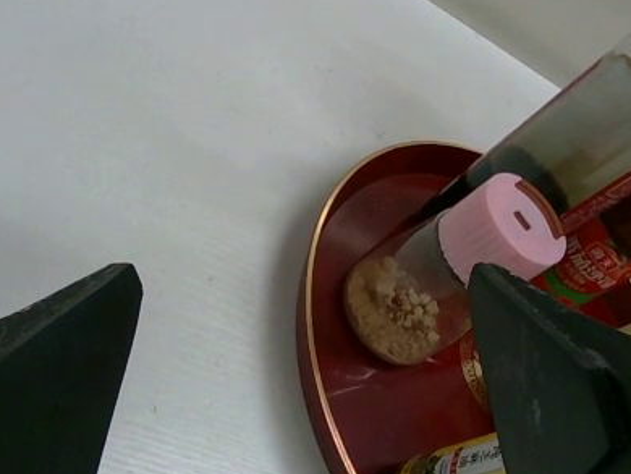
Find the distance between the surface at (562,193) and the camera.
Options: 22 cm | 32 cm
32 cm
Looking at this photo, what's the depth of the surface at (500,469)?
Options: 12 cm | 24 cm
24 cm
Checking: how far is the surface at (440,52) from my camera right now?
Options: 31 cm | 92 cm | 54 cm
54 cm
